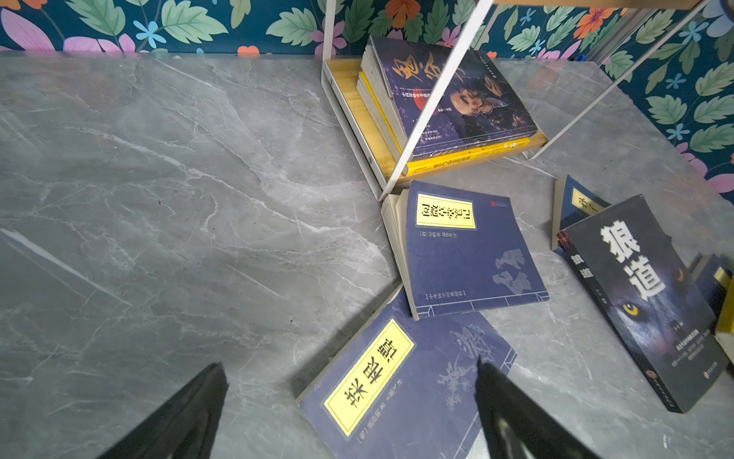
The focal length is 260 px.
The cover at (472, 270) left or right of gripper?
right
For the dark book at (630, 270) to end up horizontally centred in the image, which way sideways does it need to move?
left
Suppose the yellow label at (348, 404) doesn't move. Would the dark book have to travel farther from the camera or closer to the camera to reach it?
closer
